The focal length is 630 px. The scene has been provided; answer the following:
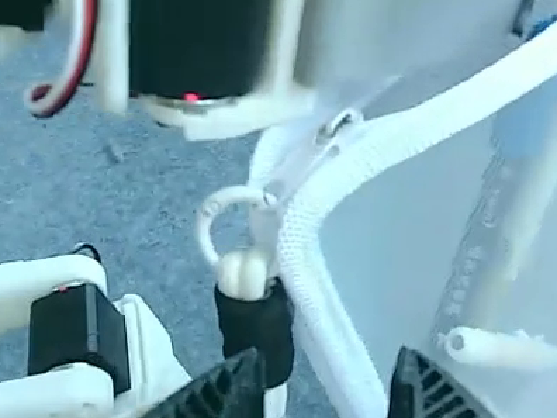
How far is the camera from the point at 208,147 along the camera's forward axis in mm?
439

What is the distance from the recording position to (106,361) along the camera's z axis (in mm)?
202

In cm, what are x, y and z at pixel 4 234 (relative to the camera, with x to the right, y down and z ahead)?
(-18.4, 1.8, 44.0)

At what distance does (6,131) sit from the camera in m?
0.507

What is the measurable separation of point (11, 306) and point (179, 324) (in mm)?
148

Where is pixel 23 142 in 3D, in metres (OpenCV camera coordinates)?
(-0.191, -0.049, 0.492)

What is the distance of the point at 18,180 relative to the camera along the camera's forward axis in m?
0.466

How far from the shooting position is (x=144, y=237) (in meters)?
0.400

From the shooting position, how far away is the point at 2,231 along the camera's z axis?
1.450 ft

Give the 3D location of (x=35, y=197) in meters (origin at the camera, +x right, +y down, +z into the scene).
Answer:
(-0.167, -0.007, 0.450)

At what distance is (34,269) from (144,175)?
0.217 meters

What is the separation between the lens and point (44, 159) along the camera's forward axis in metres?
0.472

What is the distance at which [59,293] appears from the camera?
0.710 feet

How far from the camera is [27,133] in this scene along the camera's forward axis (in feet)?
1.635
